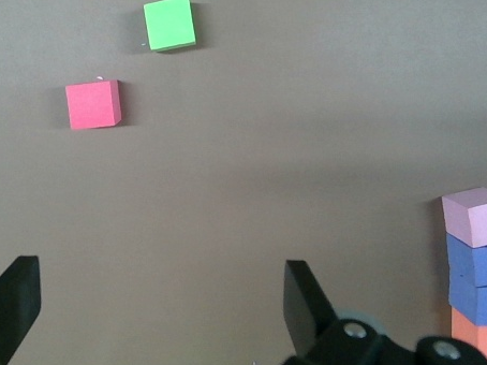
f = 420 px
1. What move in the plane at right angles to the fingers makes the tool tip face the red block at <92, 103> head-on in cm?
It needs 11.8cm to the left and 5.5cm up.
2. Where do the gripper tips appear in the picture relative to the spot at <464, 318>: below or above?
The gripper tips appear above the spot at <464, 318> in the picture.
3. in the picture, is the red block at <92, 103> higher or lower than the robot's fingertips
In the picture, the red block at <92, 103> appears higher than the robot's fingertips.
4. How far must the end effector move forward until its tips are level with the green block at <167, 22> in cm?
Roughly 38.9cm.
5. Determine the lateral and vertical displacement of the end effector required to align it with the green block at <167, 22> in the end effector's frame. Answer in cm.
Go 1.8cm to the left and 16.0cm up.
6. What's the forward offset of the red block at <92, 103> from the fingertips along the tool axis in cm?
39.6cm.
